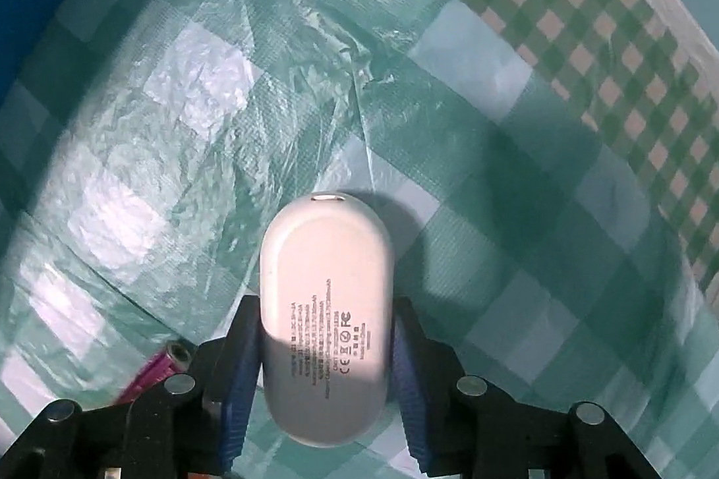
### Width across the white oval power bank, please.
3.4 cm

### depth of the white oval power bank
10.4 cm

